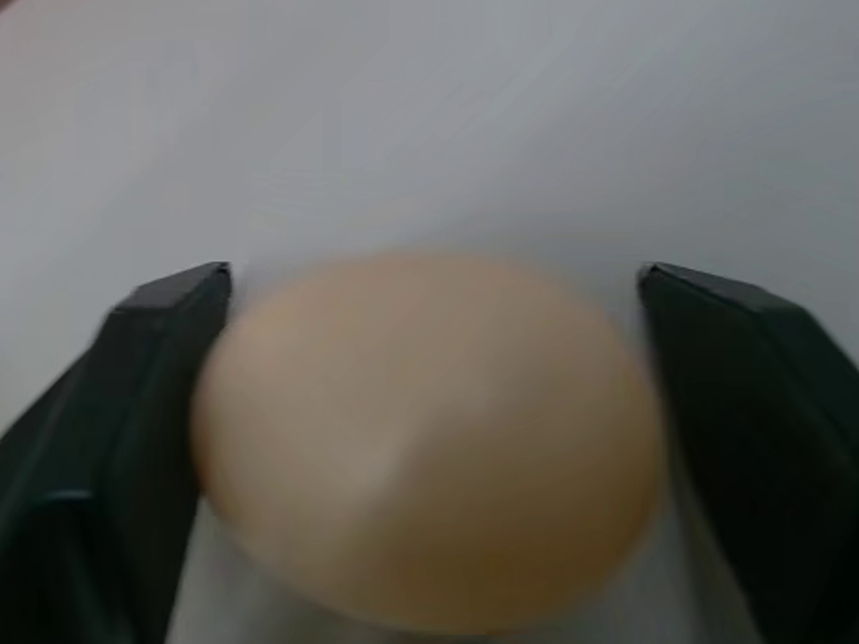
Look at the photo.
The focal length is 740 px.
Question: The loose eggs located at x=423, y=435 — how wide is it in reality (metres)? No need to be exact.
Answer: roughly 0.05 metres

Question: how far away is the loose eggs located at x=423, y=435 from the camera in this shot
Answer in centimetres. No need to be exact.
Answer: roughly 7 centimetres

